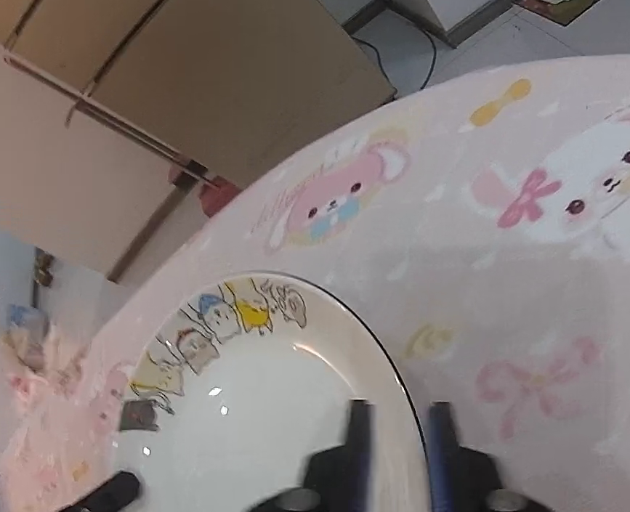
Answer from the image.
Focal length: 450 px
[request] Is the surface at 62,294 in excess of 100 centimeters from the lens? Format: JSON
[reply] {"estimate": true}
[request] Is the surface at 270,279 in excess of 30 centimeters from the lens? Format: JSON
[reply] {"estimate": false}
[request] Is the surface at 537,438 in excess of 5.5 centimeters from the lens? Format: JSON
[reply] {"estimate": true}
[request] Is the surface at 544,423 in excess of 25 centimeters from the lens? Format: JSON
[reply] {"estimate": false}
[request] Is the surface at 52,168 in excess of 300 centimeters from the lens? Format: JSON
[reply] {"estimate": false}
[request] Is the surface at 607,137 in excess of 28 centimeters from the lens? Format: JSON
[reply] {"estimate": false}
